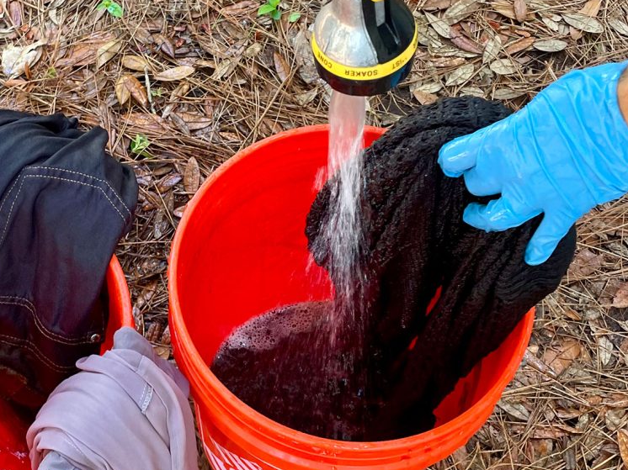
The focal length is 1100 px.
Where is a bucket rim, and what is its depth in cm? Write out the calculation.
Position in the image: (277, 428)
Edges: (173, 245), (465, 439)
Size in the image = √((465 - 173)² + (439 - 245)²) = 351 px
Real size ≈ 26.5 cm
Depth = focal length · real size / size in the image = 1100 · 26.5 / 351 = 83.0 cm
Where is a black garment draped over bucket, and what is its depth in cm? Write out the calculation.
Position in the image: (401, 295)
Edges: (308, 431), (508, 111)
Size in the image = √((508 - 308)² + (431 - 111)²) = 377 px
Real size ≈ 32.0 cm
Depth = focal length · real size / size in the image = 1100 · 32.0 / 377 = 93.4 cm
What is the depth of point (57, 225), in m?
0.915
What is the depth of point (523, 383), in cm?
112.1
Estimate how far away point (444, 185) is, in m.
0.878
